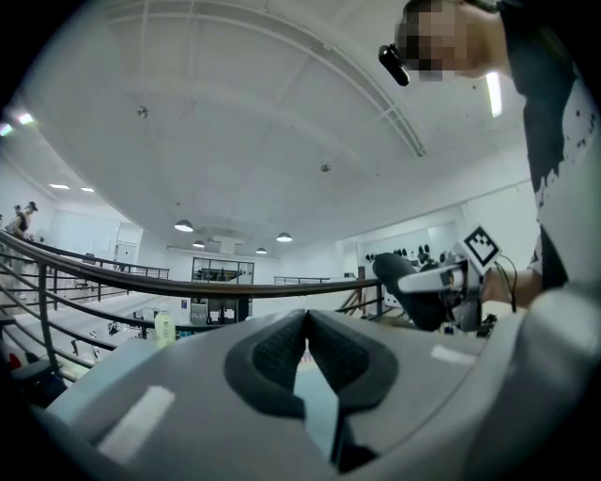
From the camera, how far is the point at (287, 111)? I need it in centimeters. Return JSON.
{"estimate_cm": 188.4}
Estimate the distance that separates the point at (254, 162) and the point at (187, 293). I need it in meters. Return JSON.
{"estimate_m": 3.311}
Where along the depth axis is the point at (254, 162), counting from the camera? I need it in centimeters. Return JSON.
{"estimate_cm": 302.1}
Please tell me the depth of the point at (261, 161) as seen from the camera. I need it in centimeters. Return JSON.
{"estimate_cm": 300.9}
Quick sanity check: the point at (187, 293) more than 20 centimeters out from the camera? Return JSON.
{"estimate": true}
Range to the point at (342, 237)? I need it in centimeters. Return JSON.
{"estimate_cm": 427.7}
